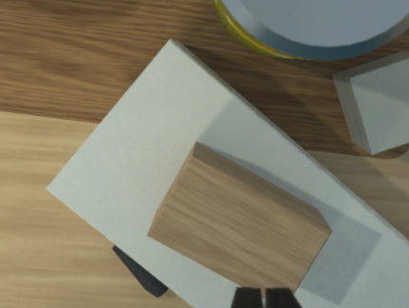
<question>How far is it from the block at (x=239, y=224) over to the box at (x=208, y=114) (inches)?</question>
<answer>About 1.9 in apart.</answer>
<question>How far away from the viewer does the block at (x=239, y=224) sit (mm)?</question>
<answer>I'd say 192 mm.</answer>
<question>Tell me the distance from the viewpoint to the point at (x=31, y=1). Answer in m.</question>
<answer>0.260 m, roughly.</answer>
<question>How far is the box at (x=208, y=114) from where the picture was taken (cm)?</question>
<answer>Approximately 21.5 cm.</answer>
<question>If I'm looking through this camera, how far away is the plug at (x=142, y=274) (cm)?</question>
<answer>Depth: 27.3 cm.</answer>
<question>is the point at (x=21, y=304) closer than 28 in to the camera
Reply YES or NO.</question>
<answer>YES</answer>
